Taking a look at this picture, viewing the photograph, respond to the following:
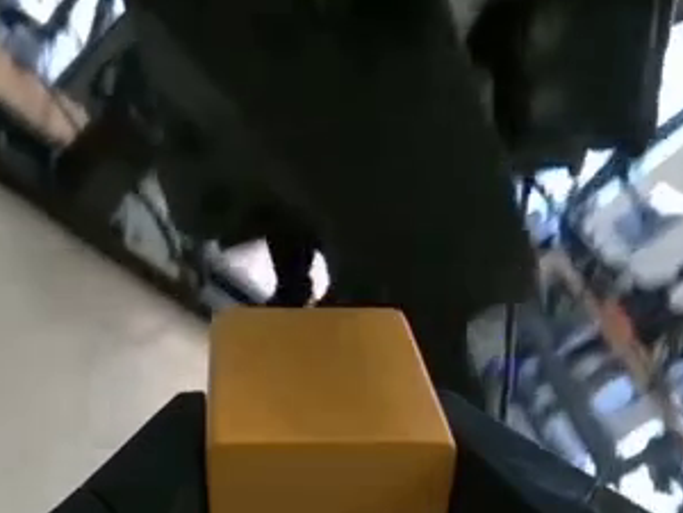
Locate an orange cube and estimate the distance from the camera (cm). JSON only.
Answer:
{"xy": [319, 450], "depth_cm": 8.0}

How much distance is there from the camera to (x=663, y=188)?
4.38 m

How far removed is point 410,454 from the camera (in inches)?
3.22

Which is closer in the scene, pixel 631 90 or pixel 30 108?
pixel 631 90

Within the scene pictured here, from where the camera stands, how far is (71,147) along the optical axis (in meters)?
0.48

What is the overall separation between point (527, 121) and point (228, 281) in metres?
0.43

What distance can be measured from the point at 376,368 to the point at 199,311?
1.510 feet

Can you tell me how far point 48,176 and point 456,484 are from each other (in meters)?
0.44

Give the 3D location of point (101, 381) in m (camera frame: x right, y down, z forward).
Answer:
(-0.137, 0.071, 0.405)

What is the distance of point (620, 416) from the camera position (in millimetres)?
3741

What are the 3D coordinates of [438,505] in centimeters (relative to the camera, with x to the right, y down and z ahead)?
(1.1, 2.9, 8.6)

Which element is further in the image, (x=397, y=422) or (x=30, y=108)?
(x=30, y=108)

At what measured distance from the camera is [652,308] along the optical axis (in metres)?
3.99

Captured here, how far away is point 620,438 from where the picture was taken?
3675 millimetres

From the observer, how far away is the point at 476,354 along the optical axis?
5.62 inches

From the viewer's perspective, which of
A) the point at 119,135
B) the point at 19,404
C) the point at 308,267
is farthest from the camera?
the point at 119,135

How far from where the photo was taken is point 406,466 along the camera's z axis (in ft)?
0.27

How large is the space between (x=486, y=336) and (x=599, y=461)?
365.9 cm
